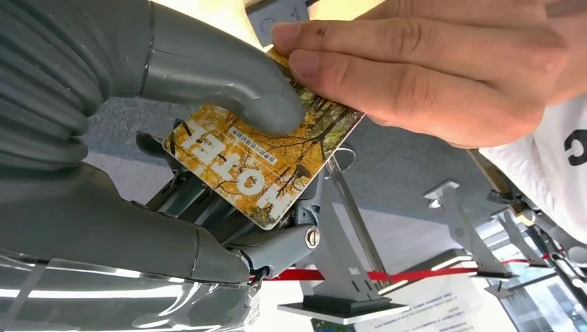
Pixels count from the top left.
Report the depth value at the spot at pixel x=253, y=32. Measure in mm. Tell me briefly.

It's roughly 374 mm from the lens.

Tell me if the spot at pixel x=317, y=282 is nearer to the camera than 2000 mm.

Yep

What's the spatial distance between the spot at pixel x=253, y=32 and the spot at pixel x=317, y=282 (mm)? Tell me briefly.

Roughly 1046 mm.

